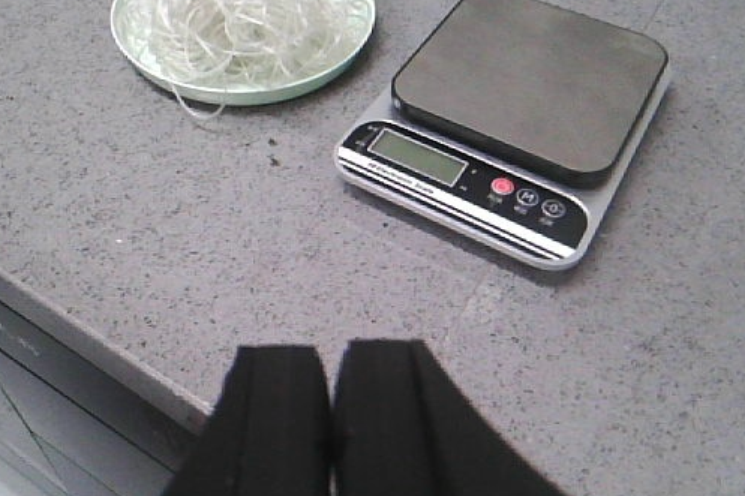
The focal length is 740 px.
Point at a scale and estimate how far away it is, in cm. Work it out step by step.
Pixel: (504, 134)
Edge pixels: (405, 63), (624, 171)
Span in pixels = sqrt((624 - 405)^2 + (171 - 63)^2) = 244 px
Real span ≈ 14.1 cm
Depth = focal length * real span / span in pixels = 740 * 14.1 / 244 = 42.8 cm
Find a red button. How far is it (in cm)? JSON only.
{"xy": [504, 186], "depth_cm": 40.5}
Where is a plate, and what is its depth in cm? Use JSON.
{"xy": [207, 95], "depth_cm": 46.4}
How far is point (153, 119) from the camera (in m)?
0.47
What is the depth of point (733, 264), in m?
0.40
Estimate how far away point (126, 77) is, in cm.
50.0
